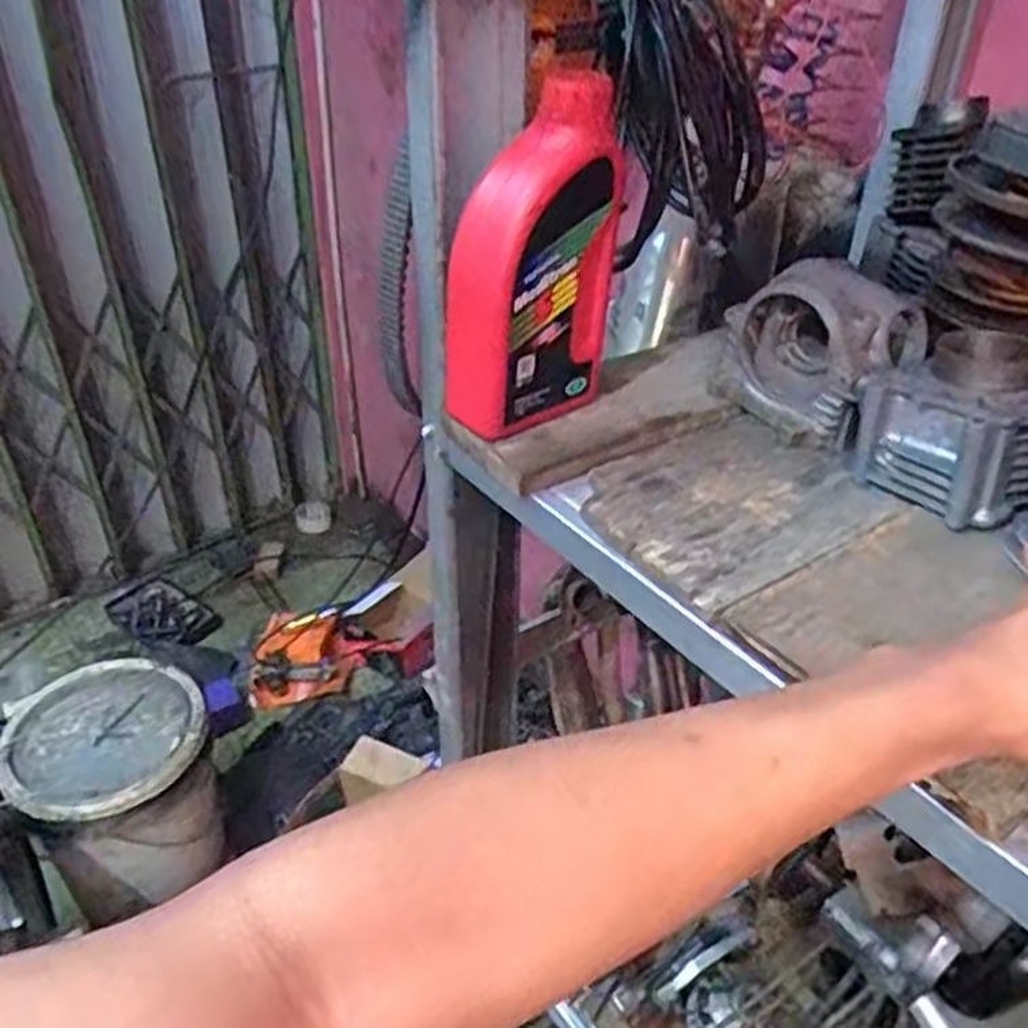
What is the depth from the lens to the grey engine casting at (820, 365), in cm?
65.6
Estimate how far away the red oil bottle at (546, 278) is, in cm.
60.6
